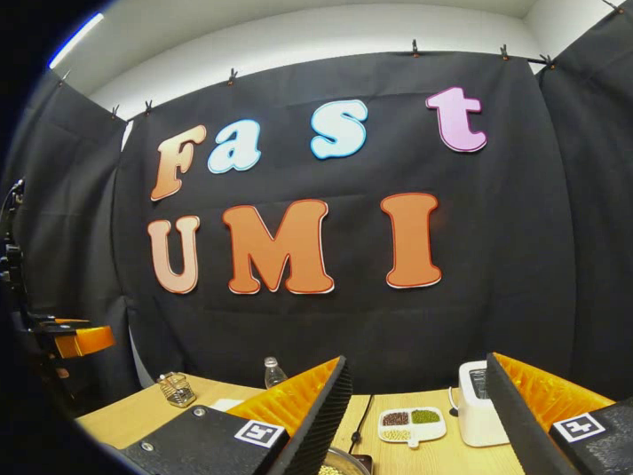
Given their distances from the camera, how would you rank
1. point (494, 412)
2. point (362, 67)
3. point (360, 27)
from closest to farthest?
point (494, 412), point (362, 67), point (360, 27)

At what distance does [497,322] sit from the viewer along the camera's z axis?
707mm

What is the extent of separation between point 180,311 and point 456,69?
146.8 centimetres

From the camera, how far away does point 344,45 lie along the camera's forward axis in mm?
1159

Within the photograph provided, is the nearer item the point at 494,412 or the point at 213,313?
the point at 494,412

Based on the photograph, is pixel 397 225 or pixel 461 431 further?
pixel 397 225

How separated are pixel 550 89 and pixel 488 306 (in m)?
1.011

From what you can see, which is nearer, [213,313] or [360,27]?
[213,313]

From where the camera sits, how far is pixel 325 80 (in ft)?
3.015

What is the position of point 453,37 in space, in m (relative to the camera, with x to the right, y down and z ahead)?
(0.604, -1.244, 1.046)

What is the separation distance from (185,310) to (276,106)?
90.7 centimetres

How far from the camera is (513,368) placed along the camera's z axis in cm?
9.8

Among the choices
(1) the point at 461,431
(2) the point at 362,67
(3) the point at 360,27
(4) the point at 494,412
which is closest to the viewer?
(4) the point at 494,412

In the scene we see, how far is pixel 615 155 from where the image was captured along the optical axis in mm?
450

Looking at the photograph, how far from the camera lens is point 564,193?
0.658 m

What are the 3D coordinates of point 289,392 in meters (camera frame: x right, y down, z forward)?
(-0.018, 0.077, 0.111)

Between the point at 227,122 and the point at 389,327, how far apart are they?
3.339ft

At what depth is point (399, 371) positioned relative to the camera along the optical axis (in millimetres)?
785

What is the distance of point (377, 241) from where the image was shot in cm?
82.7

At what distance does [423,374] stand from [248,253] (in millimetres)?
709

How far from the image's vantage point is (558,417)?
52 millimetres

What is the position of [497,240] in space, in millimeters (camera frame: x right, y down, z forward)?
(531, 10, 722)

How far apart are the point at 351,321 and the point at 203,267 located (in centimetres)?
55.6
